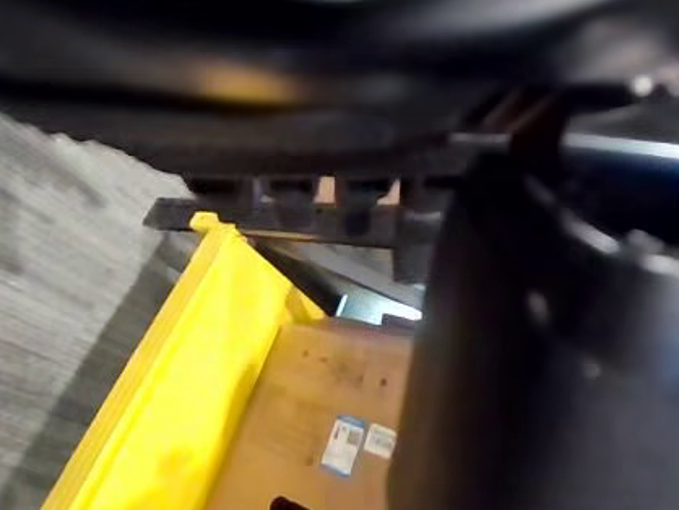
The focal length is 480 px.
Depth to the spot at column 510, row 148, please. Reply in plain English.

From the look of it, the spot at column 510, row 148 is 6.2 cm from the camera.

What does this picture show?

A blurry close-up of dark gripper parts above a bright yellow container with a brown cardboard box in it, with a grey wood-look floor to the left.

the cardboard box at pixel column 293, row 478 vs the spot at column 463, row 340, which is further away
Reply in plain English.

As for the cardboard box at pixel column 293, row 478 and the spot at column 463, row 340, the farther away is the cardboard box at pixel column 293, row 478.

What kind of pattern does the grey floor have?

It has a streaky, wood-grain-like pattern.

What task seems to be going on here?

Probably handling a box in a container

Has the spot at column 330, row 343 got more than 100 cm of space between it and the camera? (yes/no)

No.

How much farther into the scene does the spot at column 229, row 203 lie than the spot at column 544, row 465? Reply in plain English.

Along the optical axis, the spot at column 229, row 203 lies beyond the spot at column 544, row 465 by 5.7 cm.

